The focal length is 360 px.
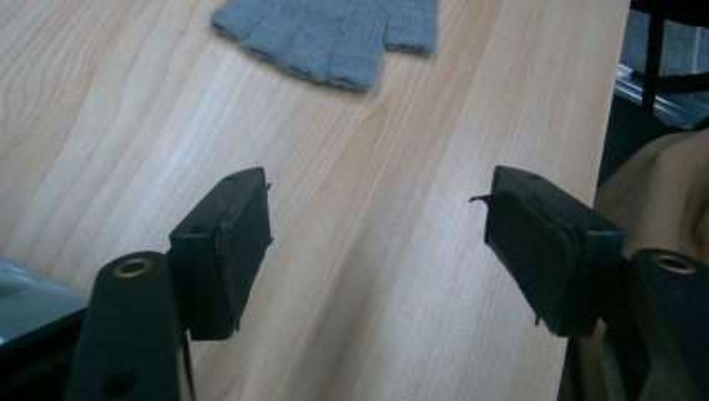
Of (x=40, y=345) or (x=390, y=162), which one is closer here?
(x=40, y=345)

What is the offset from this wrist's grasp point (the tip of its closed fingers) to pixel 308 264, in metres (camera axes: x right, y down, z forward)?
(-0.025, 0.033, 0.051)

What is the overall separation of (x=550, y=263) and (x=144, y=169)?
16.4 centimetres

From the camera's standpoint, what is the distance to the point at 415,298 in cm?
16.0

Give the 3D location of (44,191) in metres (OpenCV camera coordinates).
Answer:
(-0.133, -0.004, 0.154)

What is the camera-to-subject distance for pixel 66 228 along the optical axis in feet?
0.49

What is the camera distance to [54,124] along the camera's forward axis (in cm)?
16.4

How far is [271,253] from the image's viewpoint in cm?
15.8

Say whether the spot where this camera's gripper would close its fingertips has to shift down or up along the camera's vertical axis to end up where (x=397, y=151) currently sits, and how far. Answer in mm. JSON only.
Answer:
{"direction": "up", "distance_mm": 20}

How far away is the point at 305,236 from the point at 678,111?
1391mm

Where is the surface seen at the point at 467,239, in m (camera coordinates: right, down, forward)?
(0.054, 0.019, 0.173)

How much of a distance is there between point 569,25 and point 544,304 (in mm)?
221

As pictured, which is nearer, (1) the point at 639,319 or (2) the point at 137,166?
(1) the point at 639,319

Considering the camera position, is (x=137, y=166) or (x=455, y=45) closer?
(x=137, y=166)

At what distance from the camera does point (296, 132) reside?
17.9cm

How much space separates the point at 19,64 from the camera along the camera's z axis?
0.17 metres

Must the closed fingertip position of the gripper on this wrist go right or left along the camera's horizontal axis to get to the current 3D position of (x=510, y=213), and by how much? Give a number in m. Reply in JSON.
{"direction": "right", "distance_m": 0.036}

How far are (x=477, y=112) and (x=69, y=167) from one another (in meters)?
0.20

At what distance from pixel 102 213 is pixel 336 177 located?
4.04 inches

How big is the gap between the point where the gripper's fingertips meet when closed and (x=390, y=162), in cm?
7.5

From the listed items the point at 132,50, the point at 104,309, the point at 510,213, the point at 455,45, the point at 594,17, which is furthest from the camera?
the point at 594,17

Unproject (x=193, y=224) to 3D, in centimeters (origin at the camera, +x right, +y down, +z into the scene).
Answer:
(-3.3, 0.5, 7.5)

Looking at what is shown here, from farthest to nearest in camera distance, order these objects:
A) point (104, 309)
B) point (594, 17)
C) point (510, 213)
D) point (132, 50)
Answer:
point (594, 17) → point (132, 50) → point (510, 213) → point (104, 309)

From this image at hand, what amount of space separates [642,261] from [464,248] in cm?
10.4

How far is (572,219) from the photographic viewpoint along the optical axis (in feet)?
0.25

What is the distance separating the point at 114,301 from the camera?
63 mm

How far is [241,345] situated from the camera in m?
0.14
